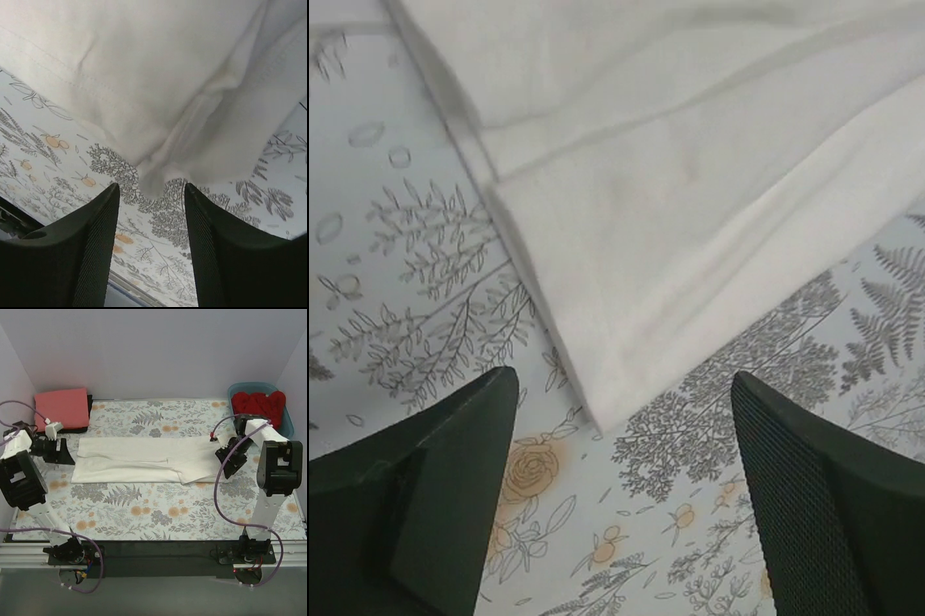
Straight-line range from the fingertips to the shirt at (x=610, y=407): 8.4 centimetres.
